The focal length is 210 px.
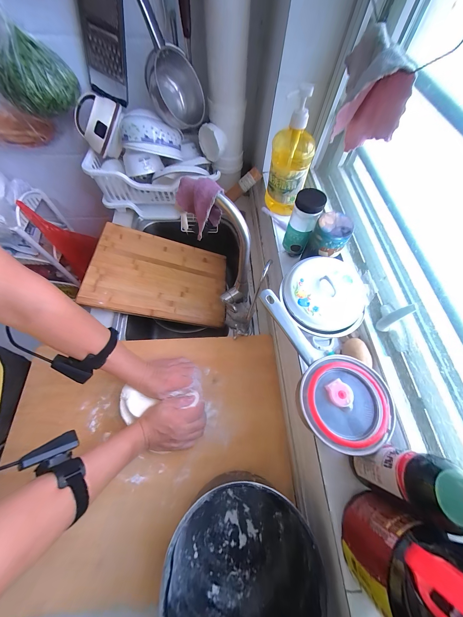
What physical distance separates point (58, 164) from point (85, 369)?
994 mm

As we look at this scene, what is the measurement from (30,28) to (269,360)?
108.4 centimetres

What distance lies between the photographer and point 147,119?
1.959 ft

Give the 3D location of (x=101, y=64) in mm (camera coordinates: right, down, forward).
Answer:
(-401, -751, 654)

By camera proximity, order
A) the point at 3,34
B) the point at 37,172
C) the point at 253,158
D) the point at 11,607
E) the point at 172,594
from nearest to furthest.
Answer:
1. the point at 172,594
2. the point at 11,607
3. the point at 3,34
4. the point at 37,172
5. the point at 253,158

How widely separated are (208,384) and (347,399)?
0.339 m

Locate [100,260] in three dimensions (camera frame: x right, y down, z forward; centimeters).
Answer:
(-41.9, -15.3, 68.1)

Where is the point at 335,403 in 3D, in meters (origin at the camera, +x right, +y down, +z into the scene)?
(0.158, 0.144, 0.322)

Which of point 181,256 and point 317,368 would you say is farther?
point 181,256

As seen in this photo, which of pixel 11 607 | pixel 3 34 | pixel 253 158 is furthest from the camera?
pixel 253 158

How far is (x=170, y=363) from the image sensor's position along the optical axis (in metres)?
0.521

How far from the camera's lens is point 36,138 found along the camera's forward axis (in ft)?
2.481

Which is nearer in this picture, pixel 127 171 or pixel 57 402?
pixel 57 402

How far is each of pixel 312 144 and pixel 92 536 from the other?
3.085ft

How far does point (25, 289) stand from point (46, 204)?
1.081m

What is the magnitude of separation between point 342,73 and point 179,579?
0.988 metres

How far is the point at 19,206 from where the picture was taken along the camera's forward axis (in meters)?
0.862

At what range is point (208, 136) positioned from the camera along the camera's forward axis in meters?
0.699

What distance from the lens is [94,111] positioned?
0.690m

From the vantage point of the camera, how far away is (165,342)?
592mm

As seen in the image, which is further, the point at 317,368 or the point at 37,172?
the point at 37,172

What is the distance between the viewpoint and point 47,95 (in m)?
0.606

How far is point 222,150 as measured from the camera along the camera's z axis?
2.467ft
